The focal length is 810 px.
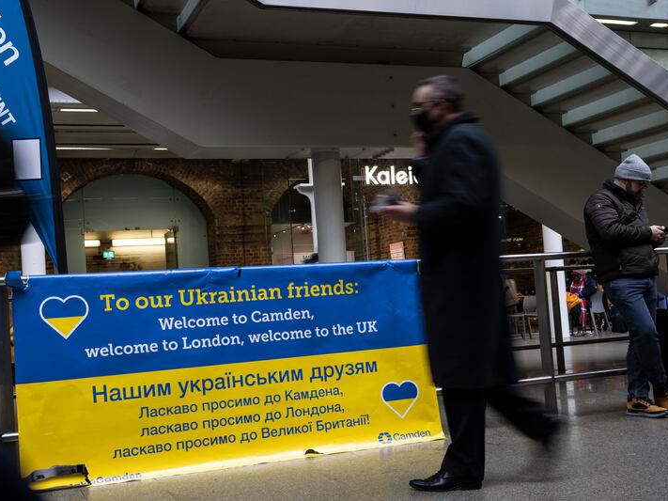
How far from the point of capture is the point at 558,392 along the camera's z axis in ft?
22.3

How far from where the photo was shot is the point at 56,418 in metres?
4.14

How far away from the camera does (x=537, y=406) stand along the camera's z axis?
3.32 metres

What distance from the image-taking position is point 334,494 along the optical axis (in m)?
3.72

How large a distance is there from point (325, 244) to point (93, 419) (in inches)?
206

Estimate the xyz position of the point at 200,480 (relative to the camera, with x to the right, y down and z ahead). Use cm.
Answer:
(-69, 118, 417)

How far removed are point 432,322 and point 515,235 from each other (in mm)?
19562

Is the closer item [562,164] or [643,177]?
[643,177]

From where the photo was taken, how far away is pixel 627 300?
5.27 meters

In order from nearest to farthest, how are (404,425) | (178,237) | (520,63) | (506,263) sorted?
(404,425), (506,263), (520,63), (178,237)

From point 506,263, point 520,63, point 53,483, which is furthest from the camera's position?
point 520,63

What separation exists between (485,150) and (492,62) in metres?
6.01

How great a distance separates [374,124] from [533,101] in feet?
6.38

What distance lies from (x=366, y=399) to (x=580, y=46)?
423 centimetres

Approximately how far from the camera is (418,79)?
912 cm

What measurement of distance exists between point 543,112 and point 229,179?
35.2ft

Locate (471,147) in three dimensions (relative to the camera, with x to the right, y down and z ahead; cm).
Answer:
(56, -42, 331)

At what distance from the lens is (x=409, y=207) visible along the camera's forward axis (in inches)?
131

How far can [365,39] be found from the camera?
8.53 meters

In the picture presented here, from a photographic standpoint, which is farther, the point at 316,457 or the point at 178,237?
the point at 178,237

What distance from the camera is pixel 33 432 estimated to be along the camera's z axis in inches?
161

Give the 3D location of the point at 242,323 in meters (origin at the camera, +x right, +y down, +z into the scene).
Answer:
(-0.51, 0.41, 4.53)
